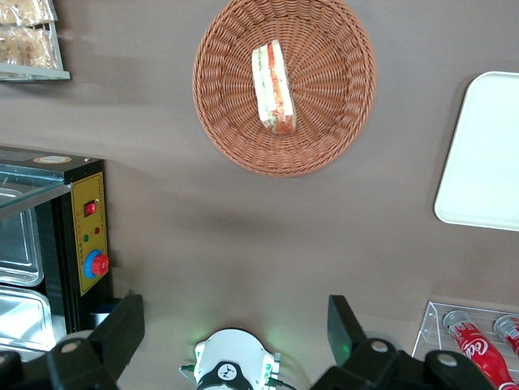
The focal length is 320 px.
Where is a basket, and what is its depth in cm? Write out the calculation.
Pixel: (323, 38)
Endpoints: (193, 88), (375, 88)
Size in pixels = 375 − 193 = 182 px
Actual size ≈ 29.3 cm
Depth = focal length × actual size ÷ size in pixels = 320 × 29.3 ÷ 182 = 51.5 cm
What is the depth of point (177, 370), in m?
0.79
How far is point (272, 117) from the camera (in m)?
0.47
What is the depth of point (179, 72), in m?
0.56
